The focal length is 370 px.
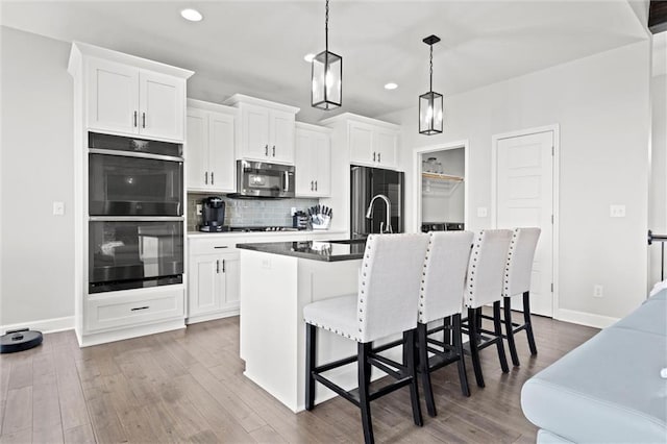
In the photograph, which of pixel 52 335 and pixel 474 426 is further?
pixel 52 335

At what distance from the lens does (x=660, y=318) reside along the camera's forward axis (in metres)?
1.51

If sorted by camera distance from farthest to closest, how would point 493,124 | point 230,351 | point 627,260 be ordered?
point 493,124 > point 627,260 > point 230,351

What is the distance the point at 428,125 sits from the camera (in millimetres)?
3283

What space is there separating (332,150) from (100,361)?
3749 mm

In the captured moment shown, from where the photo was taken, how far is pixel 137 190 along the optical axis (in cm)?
339

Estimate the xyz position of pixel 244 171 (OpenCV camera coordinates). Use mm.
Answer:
(-1048, -595, 4363)

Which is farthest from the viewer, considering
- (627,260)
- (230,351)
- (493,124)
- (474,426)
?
(493,124)

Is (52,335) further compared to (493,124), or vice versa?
(493,124)

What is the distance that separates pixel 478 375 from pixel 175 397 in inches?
74.6

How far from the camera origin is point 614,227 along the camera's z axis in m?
3.64

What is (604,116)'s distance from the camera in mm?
3707

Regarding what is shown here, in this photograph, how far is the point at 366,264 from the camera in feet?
5.73

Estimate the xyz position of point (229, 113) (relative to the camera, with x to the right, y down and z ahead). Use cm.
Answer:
(-120, -127, 431)

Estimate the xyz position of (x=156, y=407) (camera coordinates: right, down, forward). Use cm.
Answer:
(-101, 106, 212)

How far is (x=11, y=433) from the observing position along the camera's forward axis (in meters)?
1.86

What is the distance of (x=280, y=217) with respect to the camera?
5.20 m

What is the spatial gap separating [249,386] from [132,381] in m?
0.78

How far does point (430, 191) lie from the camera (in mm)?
6723

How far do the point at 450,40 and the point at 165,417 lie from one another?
3.71 metres

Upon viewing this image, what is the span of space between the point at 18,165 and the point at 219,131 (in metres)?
1.84

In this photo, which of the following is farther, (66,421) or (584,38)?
(584,38)

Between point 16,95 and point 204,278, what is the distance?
2.34 metres
